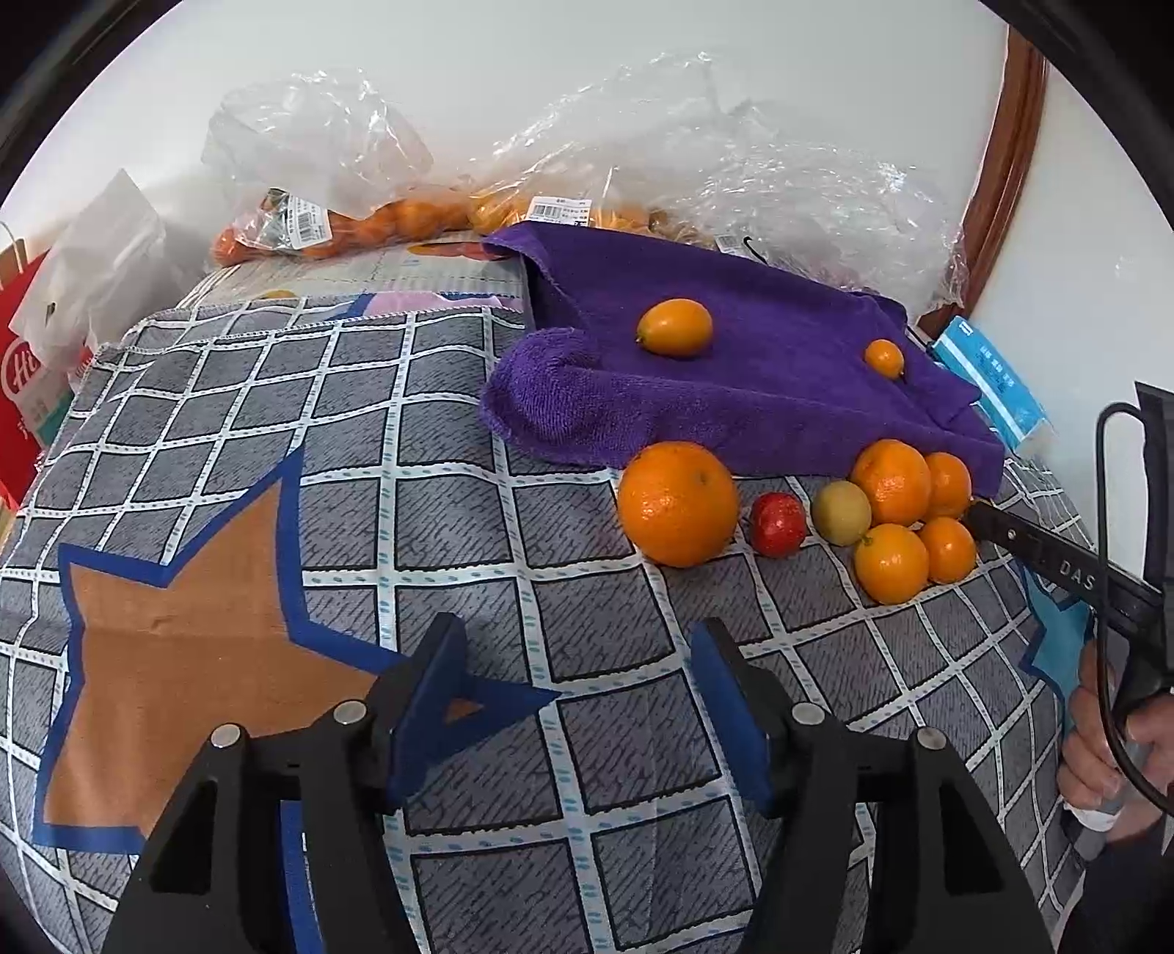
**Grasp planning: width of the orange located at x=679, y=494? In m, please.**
0.040

